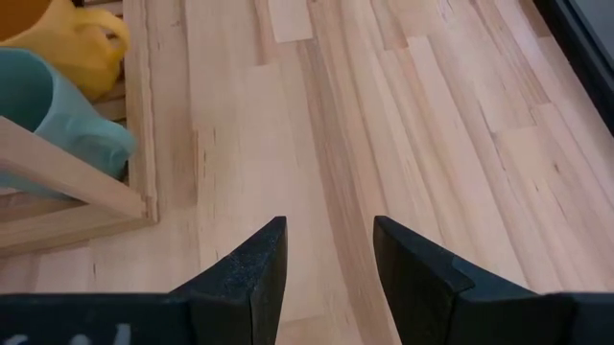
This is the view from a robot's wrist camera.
If detections are sorted by top-left-origin y in ascending order, which comes first, the yellow-rimmed mug @ (50, 28) or the green mug @ (54, 102)?
Answer: The yellow-rimmed mug
Viewed upside down, would the green mug @ (54, 102) look higher in the photo than the yellow-rimmed mug @ (50, 28)?
Answer: Yes
If a spotlight crossed the photo starting at the right edge, would it light the yellow-rimmed mug @ (50, 28) before or after lighting the centre?
Answer: After
If something struck the yellow-rimmed mug @ (50, 28) on its left as seen in the photo, would the yellow-rimmed mug @ (50, 28) move toward the edge or the middle of the frame?
Answer: The middle
Viewed in portrait after a clockwise quarter-turn, does the handle @ (97, 17) lie toward the bottom or top?
Answer: Top
If the robot's rightward approach in the camera view was meant to end in line with the green mug @ (54, 102), which error did it make, overshot or stopped short?
Answer: Overshot
